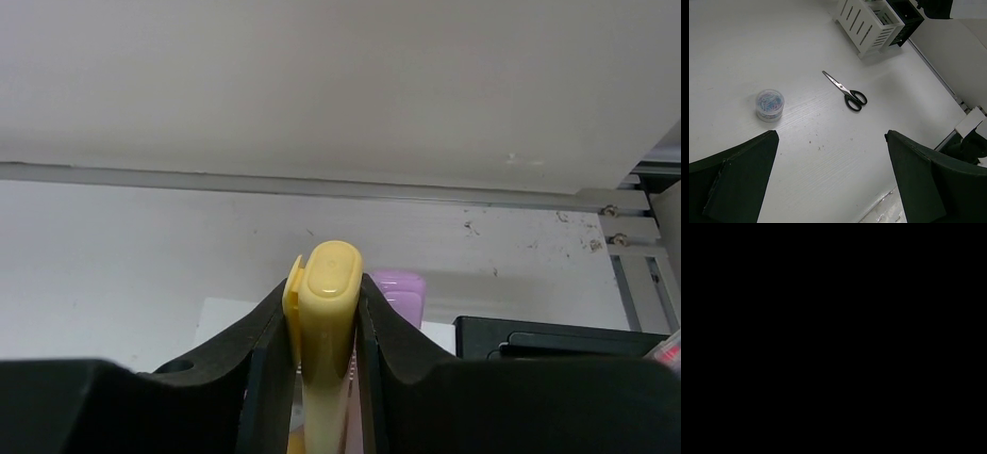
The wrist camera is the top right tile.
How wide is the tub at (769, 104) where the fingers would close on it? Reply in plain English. Around 5.8 cm across.
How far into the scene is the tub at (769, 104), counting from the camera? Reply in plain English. Looks like 39.0 cm.
